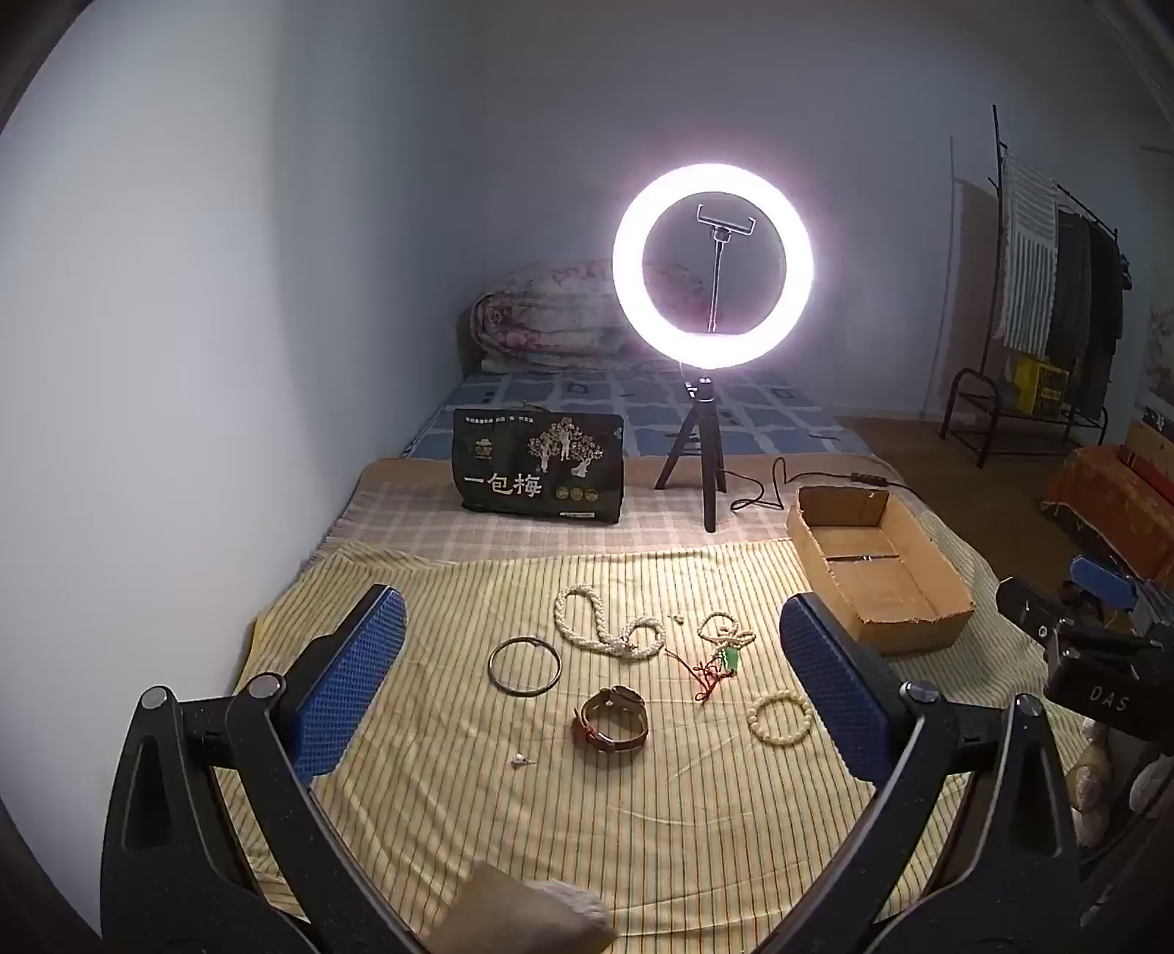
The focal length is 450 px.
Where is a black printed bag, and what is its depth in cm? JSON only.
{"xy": [527, 461], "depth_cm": 60.6}
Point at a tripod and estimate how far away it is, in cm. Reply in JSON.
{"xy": [703, 415], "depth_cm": 59.6}
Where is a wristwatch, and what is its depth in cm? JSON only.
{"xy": [617, 697], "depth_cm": 35.1}
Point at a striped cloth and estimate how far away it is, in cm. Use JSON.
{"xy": [698, 836], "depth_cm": 24.0}
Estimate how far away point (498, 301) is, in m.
1.222
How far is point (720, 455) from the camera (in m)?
0.642
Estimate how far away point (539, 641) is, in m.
0.426
